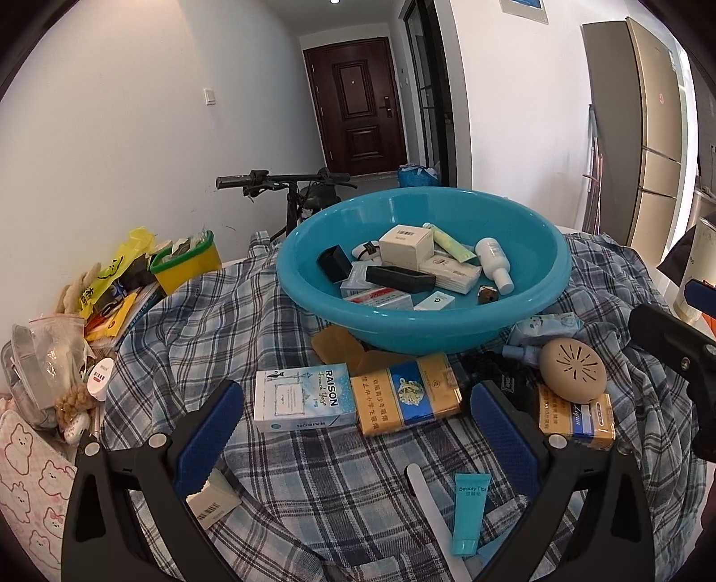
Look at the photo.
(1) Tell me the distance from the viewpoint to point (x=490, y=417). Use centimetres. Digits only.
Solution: 8.9
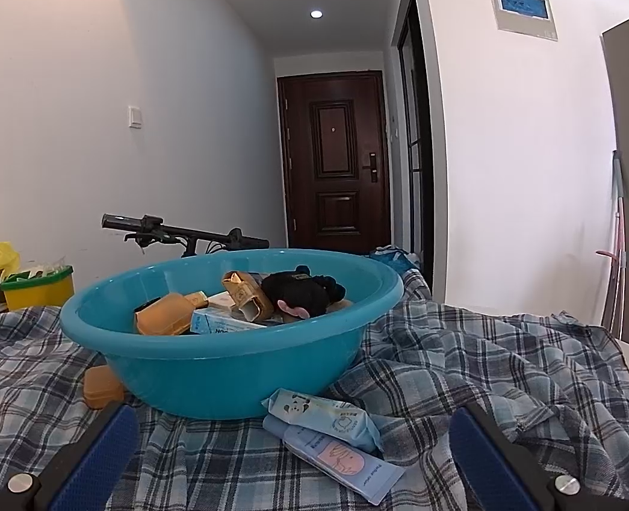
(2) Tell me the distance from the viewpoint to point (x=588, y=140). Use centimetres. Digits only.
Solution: 134.1
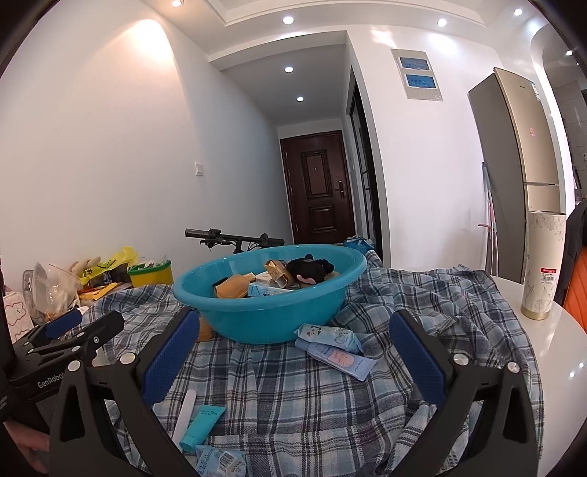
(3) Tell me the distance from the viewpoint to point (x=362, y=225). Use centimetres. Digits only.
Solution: 345.9
